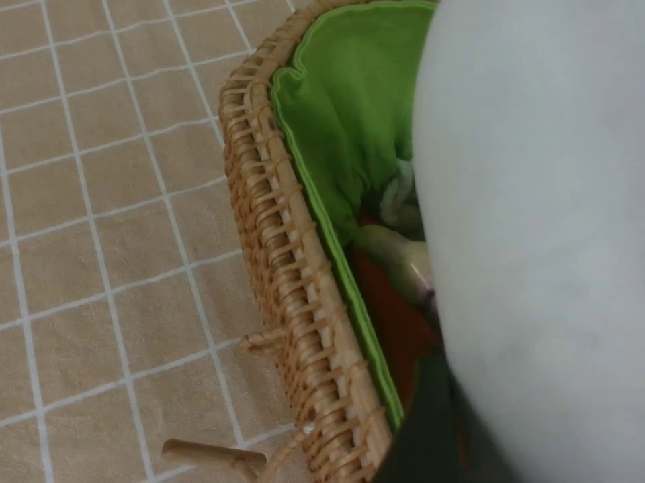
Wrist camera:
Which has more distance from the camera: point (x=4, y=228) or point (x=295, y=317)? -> point (x=4, y=228)
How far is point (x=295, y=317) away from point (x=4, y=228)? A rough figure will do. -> 24 centimetres
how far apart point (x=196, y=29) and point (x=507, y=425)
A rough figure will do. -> 40 centimetres
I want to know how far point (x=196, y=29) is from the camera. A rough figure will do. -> 43 centimetres
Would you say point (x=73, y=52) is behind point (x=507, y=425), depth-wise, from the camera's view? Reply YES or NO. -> YES
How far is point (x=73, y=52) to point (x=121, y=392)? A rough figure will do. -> 24 centimetres
